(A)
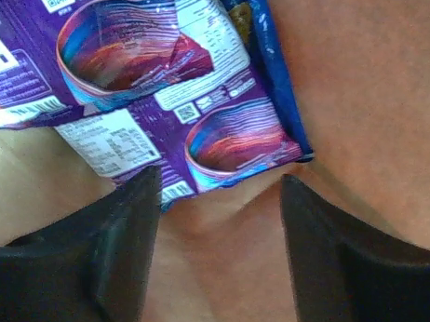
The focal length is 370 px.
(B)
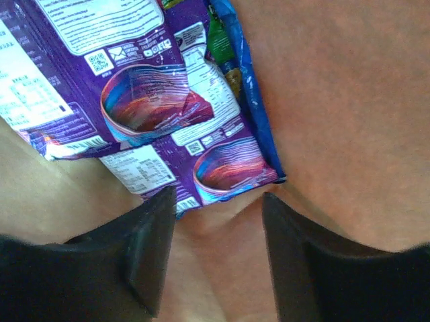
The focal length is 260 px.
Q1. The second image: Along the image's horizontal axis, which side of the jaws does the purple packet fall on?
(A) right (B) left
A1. (B)

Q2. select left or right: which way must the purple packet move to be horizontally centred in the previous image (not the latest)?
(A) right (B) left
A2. (A)

